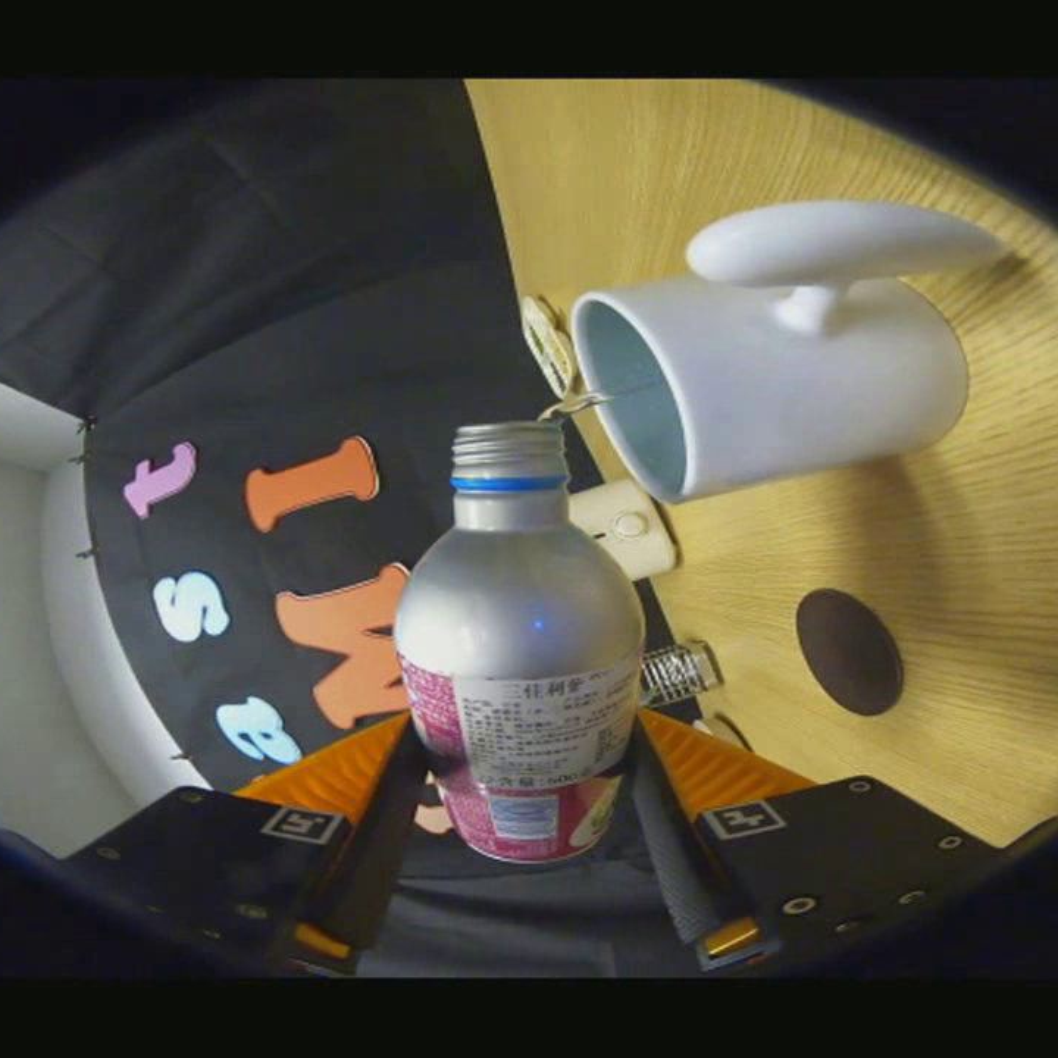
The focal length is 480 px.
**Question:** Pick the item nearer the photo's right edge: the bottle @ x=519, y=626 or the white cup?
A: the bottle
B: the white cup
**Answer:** B

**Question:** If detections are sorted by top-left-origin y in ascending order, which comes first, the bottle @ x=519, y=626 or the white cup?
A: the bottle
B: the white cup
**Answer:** B

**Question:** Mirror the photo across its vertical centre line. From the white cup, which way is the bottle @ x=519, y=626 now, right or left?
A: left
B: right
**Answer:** B

